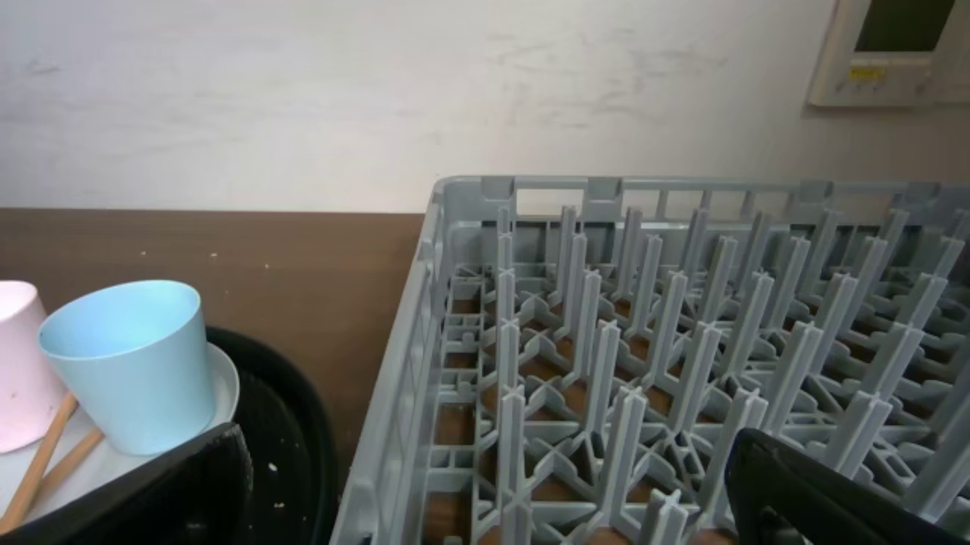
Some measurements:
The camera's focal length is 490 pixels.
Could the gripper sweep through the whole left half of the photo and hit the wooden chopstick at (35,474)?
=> Yes.
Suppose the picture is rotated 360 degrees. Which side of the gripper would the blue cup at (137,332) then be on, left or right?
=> Left.
